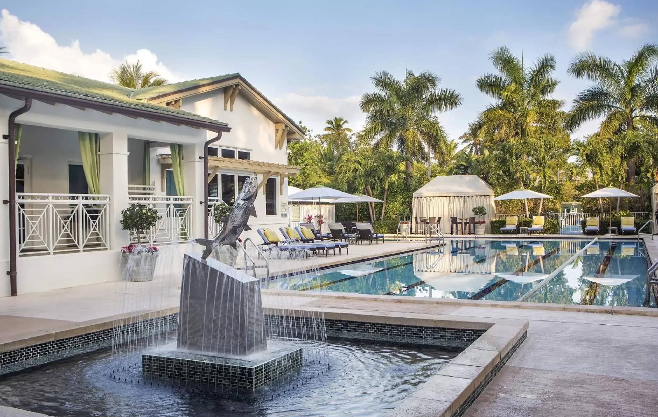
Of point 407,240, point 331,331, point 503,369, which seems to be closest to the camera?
point 503,369

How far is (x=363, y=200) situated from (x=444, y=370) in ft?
70.8

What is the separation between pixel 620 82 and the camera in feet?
93.7

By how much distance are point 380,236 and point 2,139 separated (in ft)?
56.5

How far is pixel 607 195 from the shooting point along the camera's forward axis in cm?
2580

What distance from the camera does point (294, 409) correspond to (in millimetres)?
4635

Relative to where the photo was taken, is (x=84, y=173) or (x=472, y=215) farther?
(x=472, y=215)

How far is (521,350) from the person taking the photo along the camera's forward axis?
5806 mm

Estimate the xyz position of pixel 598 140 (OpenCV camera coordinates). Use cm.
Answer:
(1342, -339, 2774)

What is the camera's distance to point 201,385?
5283 mm

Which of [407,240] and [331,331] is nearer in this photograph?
[331,331]

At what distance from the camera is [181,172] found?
13829mm

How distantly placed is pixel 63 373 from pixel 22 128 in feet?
29.8

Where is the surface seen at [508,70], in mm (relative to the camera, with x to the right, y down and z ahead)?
(10025, -7700, 31186)

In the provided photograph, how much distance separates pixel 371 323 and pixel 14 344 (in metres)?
4.08

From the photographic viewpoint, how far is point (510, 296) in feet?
33.7

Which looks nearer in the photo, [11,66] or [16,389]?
[16,389]

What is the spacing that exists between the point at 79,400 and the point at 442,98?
28990 millimetres

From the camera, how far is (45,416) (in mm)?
3728

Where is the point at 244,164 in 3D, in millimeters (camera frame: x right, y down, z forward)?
(-2633, -1362, 17384)

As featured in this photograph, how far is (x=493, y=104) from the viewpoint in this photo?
31.8 meters

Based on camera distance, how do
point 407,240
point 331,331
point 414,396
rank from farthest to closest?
point 407,240 > point 331,331 > point 414,396

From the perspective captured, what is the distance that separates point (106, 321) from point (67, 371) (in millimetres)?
1160
